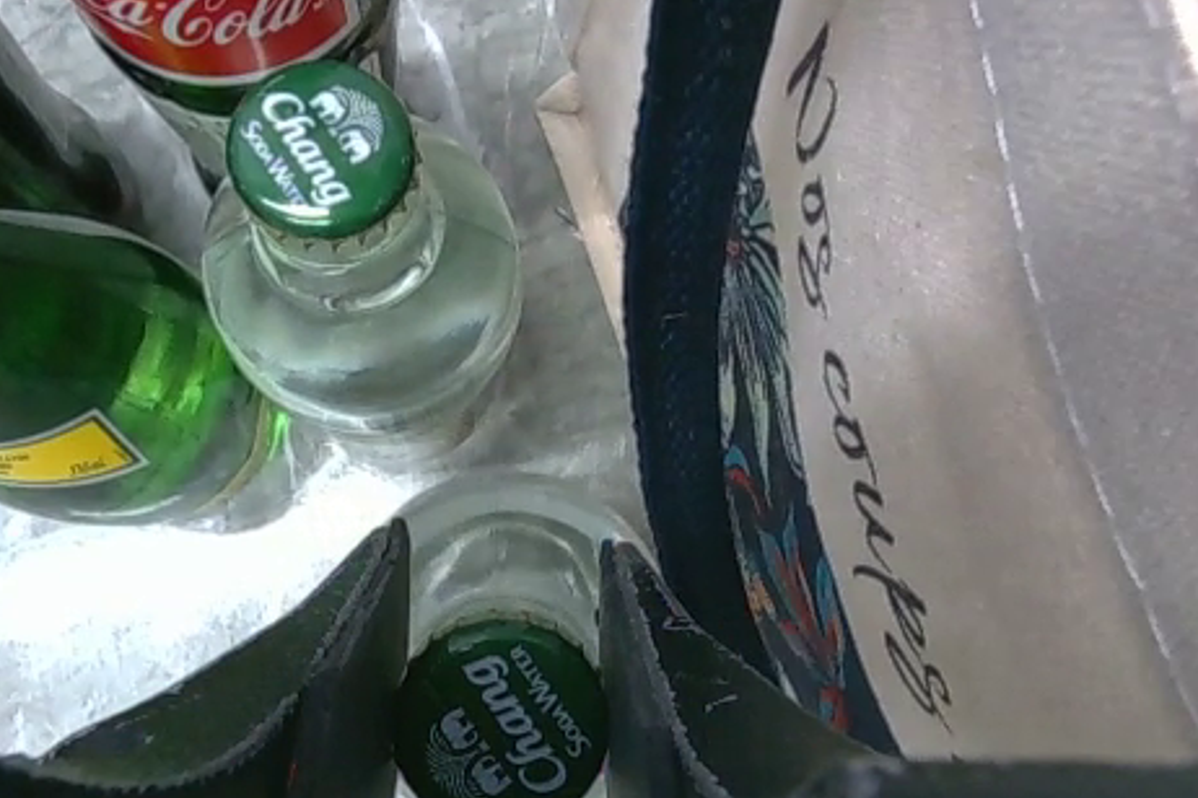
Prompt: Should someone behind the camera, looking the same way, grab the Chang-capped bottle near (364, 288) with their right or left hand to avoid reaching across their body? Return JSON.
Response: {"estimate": "left"}

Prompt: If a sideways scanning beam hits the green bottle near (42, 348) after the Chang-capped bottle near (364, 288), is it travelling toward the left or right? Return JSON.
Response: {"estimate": "left"}

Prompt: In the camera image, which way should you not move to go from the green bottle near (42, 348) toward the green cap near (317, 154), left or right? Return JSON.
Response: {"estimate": "left"}

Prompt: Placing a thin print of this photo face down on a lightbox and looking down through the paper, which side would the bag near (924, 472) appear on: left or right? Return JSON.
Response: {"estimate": "left"}

